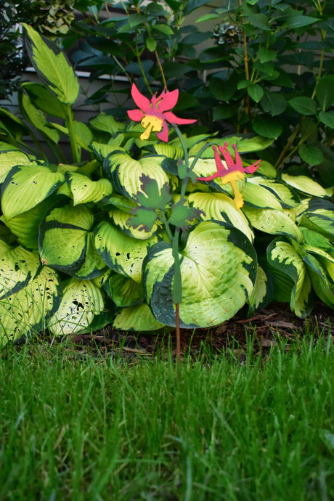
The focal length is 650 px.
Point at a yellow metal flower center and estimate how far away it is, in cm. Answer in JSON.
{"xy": [233, 184], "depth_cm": 131.1}
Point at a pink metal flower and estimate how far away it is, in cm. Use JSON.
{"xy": [155, 112], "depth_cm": 127.1}
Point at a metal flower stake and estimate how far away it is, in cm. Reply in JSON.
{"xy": [163, 199], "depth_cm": 119.6}
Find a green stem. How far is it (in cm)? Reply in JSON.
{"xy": [72, 133], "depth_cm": 178.1}
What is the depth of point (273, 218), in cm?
170.1
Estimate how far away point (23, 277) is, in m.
1.565
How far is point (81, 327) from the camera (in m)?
1.553
